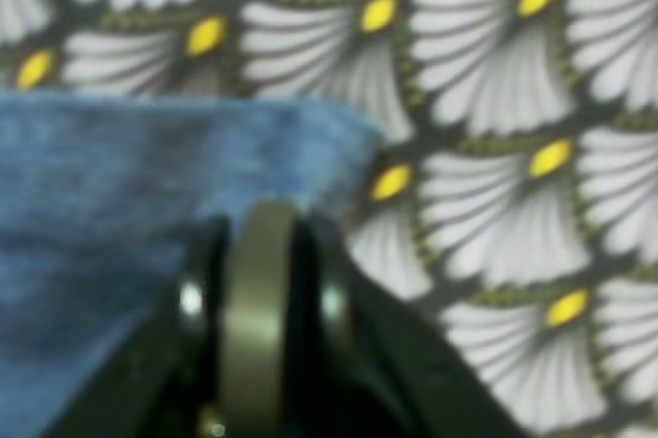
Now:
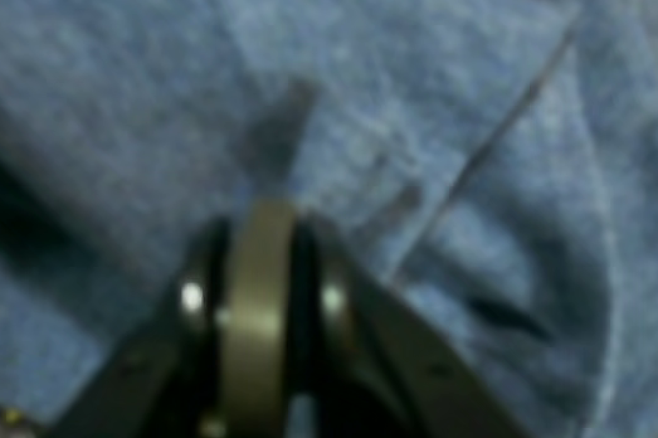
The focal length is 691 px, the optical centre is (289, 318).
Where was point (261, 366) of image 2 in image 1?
moved
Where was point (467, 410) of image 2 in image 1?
on the gripper
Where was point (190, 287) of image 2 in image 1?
on the gripper
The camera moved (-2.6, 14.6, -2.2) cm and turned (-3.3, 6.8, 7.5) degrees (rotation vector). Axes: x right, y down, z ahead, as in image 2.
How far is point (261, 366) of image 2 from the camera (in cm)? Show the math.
Match in image 1: it moved, so can't triangulate
Depth by eye ≈ 8.9 cm
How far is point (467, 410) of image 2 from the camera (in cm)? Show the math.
Match in image 1: it moves with the camera, so can't triangulate
Depth by eye ≈ 7.6 cm
